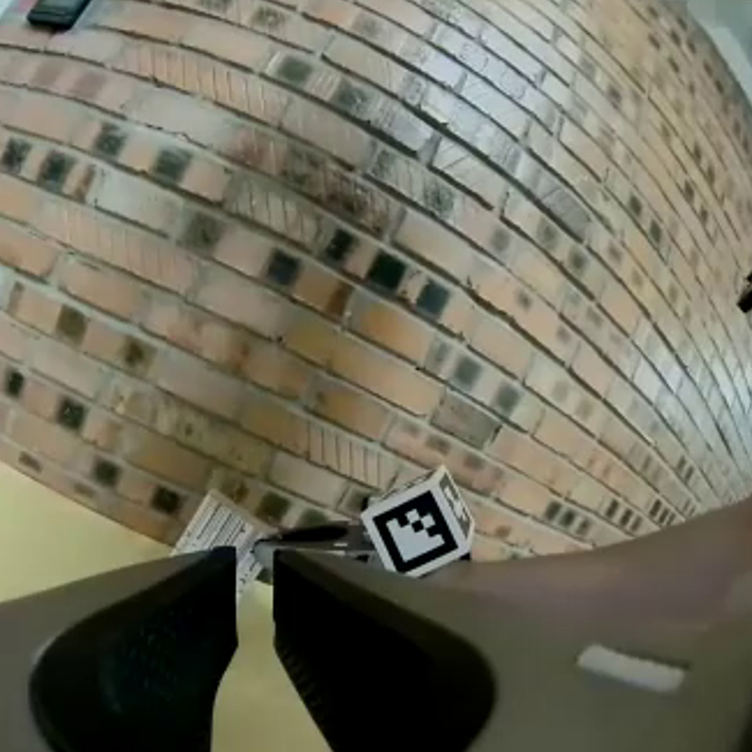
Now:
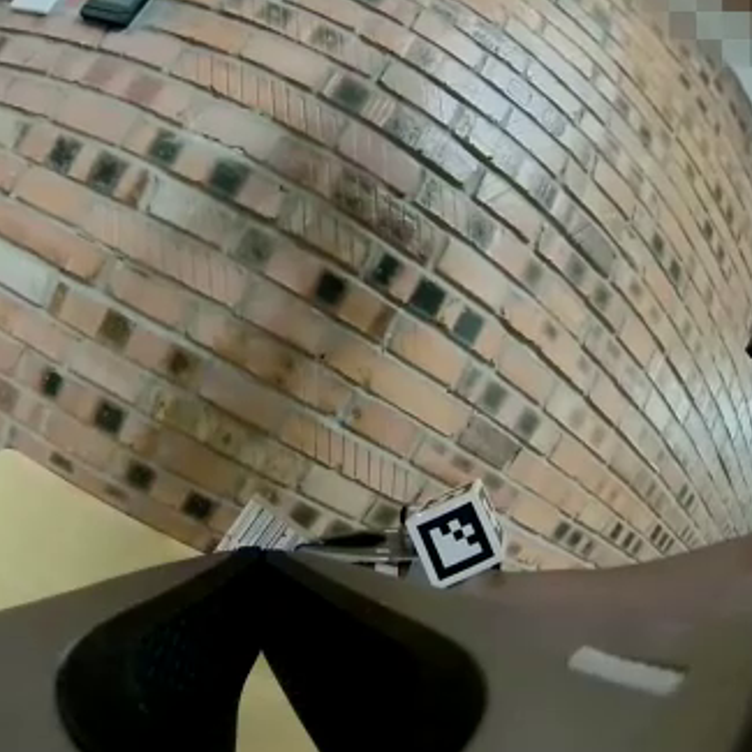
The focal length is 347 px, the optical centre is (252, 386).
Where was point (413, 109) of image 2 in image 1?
[359, 81]
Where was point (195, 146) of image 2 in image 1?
[139, 137]
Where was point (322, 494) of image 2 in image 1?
[292, 482]
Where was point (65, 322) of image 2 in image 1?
[24, 321]
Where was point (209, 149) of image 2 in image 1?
[152, 138]
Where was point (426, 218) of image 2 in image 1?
[380, 190]
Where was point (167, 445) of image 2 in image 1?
[130, 439]
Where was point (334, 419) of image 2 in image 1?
[297, 404]
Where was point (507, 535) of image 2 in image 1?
[484, 521]
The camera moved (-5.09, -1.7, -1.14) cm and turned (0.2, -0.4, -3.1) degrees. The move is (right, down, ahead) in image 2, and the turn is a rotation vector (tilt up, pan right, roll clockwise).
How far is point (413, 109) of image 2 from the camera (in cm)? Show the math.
Same point in image 1: (359, 81)
Lens distortion: too large to triangulate
Depth: about 36.9 cm
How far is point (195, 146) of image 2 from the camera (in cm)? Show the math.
Same point in image 1: (139, 137)
Lens distortion: too large to triangulate
Depth: about 39.1 cm
